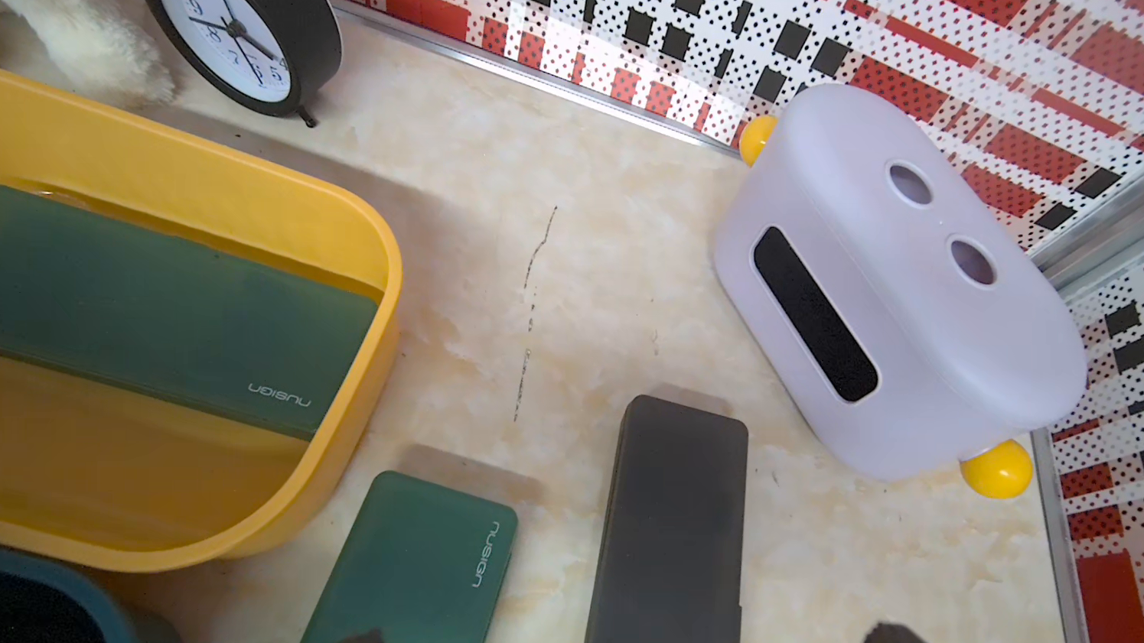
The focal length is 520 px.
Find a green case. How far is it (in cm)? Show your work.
Position in the image: (14, 274)
Edge pixels: (100, 381), (142, 228)
Size in pixels = √((142 − 100)² + (381 − 228)²) = 159 px
Actual size ≈ 7.5 cm
Distance = focal length × actual size / size in pixels = 520 × 7.5 / 159 = 24.5 cm
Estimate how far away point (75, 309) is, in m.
0.232
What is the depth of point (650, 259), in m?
0.356
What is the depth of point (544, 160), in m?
0.372
